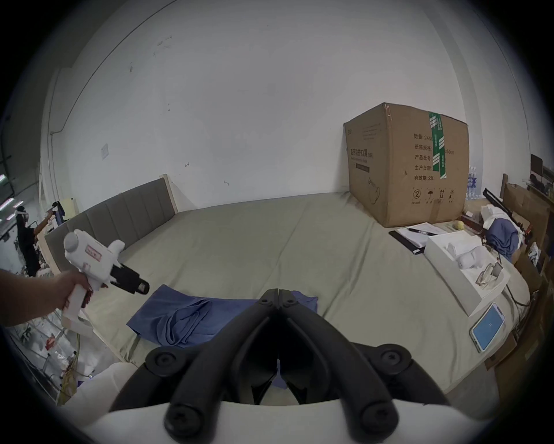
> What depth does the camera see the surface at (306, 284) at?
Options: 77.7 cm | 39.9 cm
39.9 cm
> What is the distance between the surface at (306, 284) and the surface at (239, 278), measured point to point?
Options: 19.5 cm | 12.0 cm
19.5 cm
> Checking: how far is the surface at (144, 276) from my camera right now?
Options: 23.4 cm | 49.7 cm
49.7 cm
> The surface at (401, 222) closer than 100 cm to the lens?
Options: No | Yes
Yes
